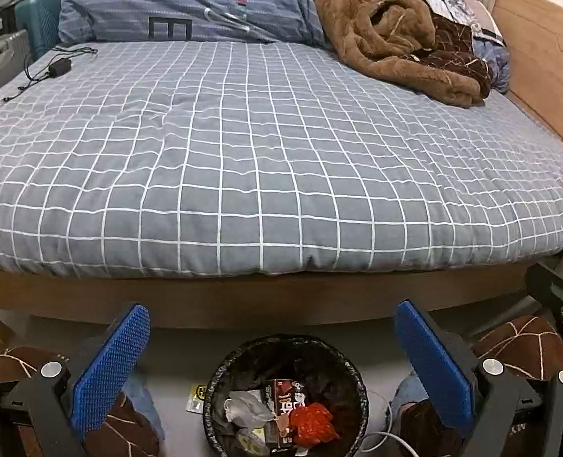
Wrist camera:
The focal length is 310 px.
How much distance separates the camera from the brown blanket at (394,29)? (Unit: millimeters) 786mm
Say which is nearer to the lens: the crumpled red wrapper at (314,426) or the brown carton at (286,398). The crumpled red wrapper
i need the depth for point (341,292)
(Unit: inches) 18.4in
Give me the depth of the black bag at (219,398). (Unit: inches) 18.9in
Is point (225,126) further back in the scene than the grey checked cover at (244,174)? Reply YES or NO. YES
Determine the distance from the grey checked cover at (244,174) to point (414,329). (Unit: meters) 0.335m
